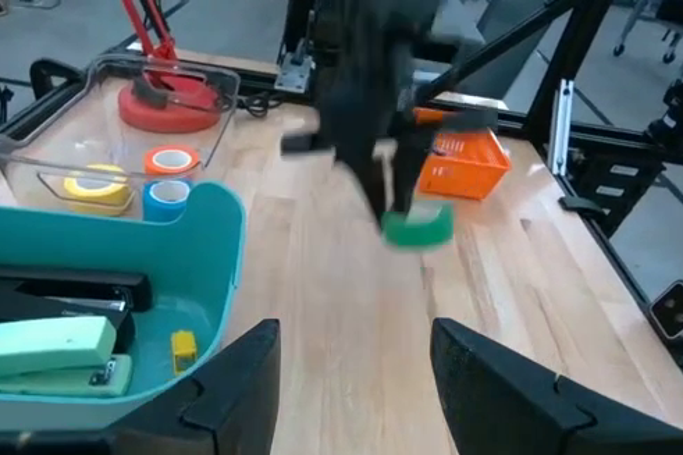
I want to know the distance between the gripper fingertips and the black stapler seen at column 39, row 291. Roughly is fine. -> about 32 cm
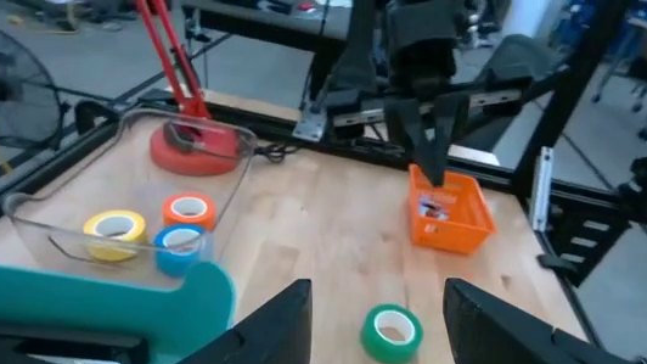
I want to know the distance between the gripper fingertips and the green tape roll seen at column 392, row 335. Roughly is fine. -> about 31 cm
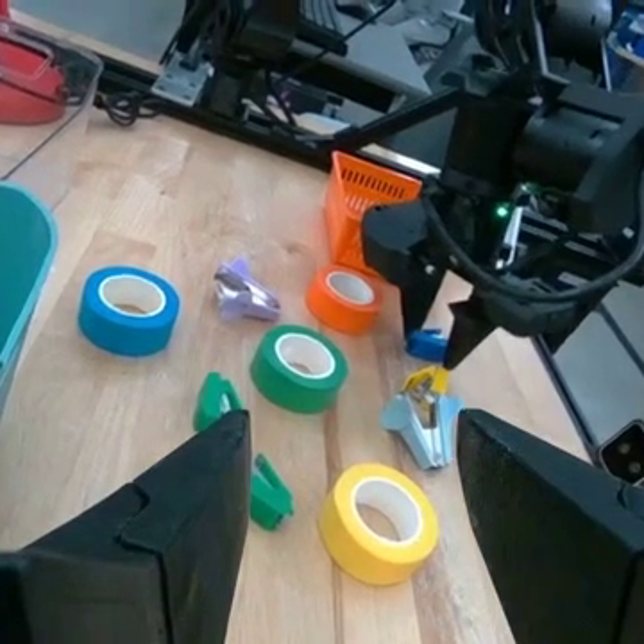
I want to know the distance between the gripper fingertips and the purple remover. Roughly is fine. -> about 33 cm
